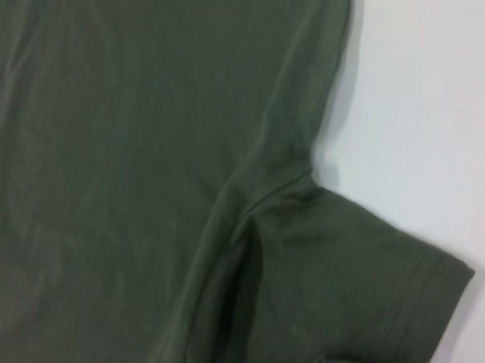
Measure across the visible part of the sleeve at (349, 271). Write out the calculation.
True size ≈ 9.9 cm
Edges: (261, 267), (469, 278)
Apparent size = sqrt((469 - 261)^2 + (278 - 267)^2) = 208 px
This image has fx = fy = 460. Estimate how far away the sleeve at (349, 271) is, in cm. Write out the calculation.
Distance from the camera = focal length * true size / apparent size = 460 * 9.9 / 208 = 21.9 cm
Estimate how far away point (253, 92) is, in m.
0.275
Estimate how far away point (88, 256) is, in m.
0.274
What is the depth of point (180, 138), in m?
0.281
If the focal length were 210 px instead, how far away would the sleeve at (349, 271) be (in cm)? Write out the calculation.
Distance from the camera = focal length * true size / apparent size = 210 * 9.9 / 208 = 10.0 cm
